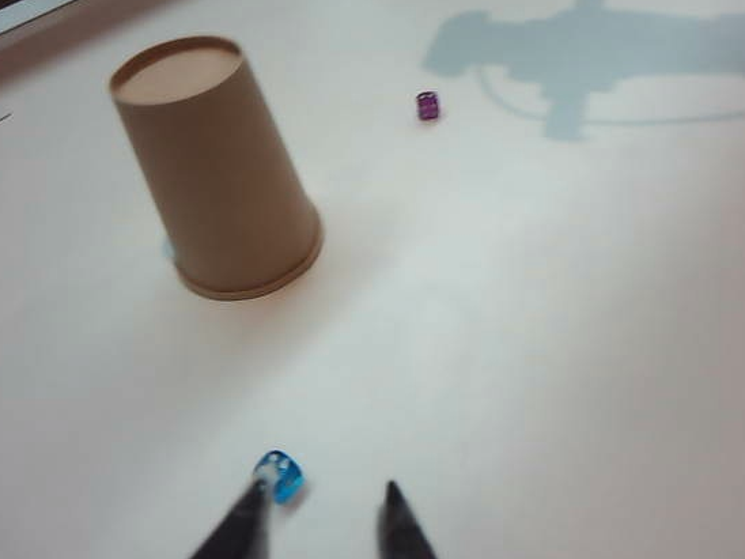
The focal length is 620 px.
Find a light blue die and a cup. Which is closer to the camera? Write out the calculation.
Light blue die: at (279, 476), depth ~ 20.0 cm
Cup: at (216, 174), depth ~ 23.6 cm
Depths: 20.0 < 23.6
Answer: light blue die
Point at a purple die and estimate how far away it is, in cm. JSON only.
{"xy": [428, 106], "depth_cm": 34.9}
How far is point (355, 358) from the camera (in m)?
0.243
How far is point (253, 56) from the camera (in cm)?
44.6
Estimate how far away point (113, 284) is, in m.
0.293
